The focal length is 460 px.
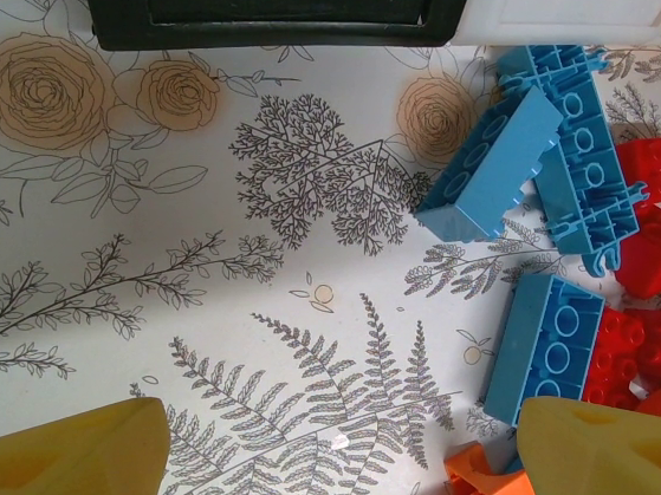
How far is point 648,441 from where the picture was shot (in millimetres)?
67

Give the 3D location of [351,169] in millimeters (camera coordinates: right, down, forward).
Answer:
(9, -31, 186)

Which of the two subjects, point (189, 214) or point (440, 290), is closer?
point (189, 214)

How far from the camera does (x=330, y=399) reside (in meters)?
0.179

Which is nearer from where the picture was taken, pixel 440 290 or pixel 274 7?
pixel 274 7

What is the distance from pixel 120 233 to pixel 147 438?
3.57 inches

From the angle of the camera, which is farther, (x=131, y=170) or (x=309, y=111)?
(x=309, y=111)

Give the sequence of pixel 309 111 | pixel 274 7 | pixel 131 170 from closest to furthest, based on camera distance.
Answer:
pixel 274 7, pixel 131 170, pixel 309 111

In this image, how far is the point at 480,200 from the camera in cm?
16.7

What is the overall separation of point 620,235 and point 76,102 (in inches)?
8.84

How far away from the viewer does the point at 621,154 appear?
21.8 cm

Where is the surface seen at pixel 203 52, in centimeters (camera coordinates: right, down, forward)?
(-4.6, -7.2, 17.1)

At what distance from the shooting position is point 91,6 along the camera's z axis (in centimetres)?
12.6

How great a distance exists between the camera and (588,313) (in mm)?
193

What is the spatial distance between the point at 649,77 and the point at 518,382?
18.8 cm

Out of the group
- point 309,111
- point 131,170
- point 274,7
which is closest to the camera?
point 274,7

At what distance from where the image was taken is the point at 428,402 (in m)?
0.192

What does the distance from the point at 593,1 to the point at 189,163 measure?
17.2 cm

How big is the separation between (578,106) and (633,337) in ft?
0.350

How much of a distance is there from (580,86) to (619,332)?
11.2cm

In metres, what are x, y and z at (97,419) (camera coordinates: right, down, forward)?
(-0.041, 0.030, 0.082)

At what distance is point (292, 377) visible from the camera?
0.573ft

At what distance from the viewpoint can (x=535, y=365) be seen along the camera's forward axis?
0.187 m
